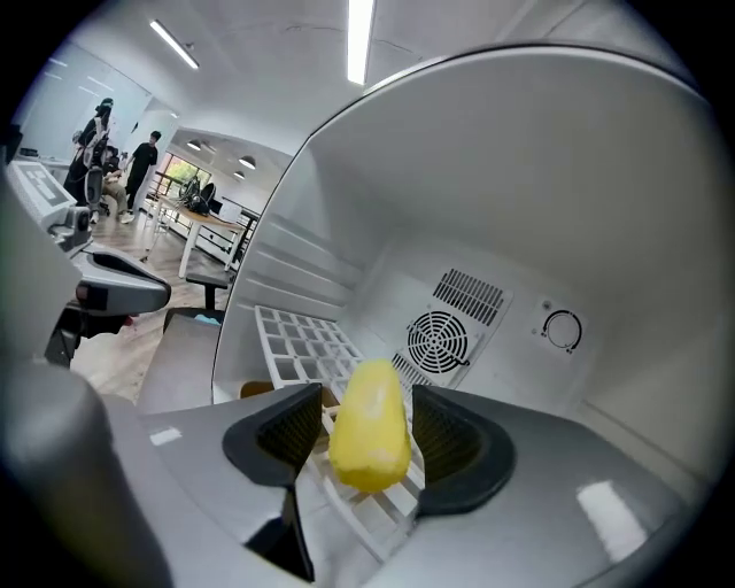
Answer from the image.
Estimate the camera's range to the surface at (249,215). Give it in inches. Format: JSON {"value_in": 94.1}
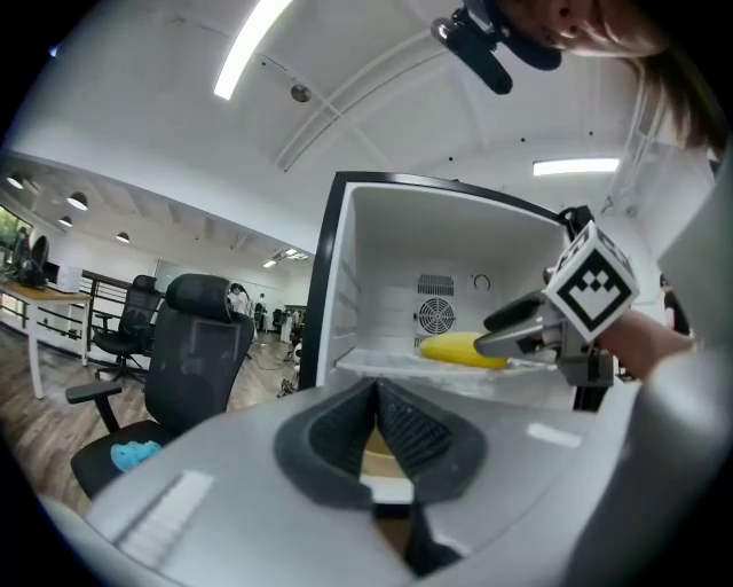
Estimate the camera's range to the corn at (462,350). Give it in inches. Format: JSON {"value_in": 9.5}
